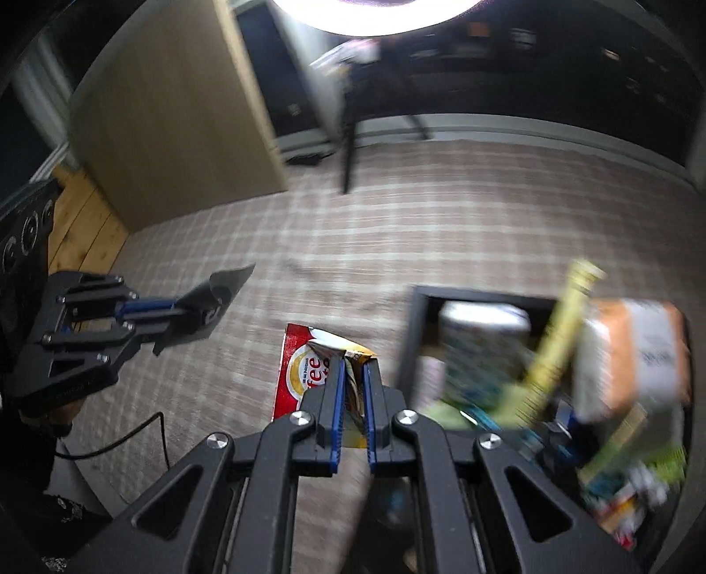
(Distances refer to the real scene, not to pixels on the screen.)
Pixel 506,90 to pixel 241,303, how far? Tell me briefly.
roughly 0.532 m
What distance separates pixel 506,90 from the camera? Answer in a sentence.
It's 0.308 m away.
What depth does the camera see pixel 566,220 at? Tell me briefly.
Maybe 0.262 m.
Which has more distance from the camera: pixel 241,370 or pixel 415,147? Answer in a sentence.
Pixel 415,147 is the farther one.
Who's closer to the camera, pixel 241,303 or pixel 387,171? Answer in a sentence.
That would be pixel 241,303.
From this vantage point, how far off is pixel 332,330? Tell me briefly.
Looks like 0.274 m.
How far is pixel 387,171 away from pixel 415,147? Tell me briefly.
Estimated: 0.077 m.
